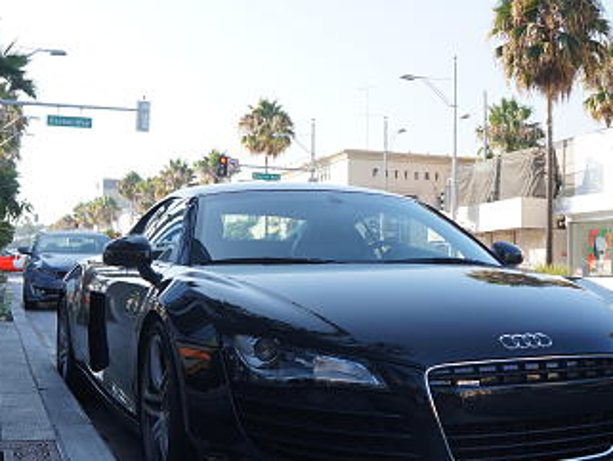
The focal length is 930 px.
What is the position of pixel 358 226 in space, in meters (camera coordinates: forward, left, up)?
(4.90, -0.27, 0.02)

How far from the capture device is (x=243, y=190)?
5.18 m

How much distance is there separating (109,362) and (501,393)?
2837mm

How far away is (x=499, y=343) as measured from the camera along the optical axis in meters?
3.37

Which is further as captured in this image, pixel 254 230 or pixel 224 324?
pixel 254 230

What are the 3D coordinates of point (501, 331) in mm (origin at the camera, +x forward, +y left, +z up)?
(3440, -729, -379)

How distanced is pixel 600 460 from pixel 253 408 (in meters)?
1.34

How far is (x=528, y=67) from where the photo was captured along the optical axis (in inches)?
1149

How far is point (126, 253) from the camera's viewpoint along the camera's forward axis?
187 inches

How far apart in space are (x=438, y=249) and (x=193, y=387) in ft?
5.76

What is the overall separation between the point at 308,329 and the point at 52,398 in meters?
3.83

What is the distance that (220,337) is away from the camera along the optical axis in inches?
141

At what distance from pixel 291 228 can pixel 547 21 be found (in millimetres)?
26627

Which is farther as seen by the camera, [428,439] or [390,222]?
[390,222]

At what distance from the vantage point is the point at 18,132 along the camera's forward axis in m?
52.0

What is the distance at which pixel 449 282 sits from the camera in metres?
4.04

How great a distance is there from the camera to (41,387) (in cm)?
725

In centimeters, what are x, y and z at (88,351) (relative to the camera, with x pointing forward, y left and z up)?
(606, 139, -77)

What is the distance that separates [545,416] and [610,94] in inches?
1497

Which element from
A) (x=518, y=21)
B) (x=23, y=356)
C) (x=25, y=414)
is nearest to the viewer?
(x=25, y=414)

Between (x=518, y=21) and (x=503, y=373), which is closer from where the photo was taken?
(x=503, y=373)

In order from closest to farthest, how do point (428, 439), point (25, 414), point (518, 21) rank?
point (428, 439) → point (25, 414) → point (518, 21)

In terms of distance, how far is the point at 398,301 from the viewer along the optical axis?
3.69 meters
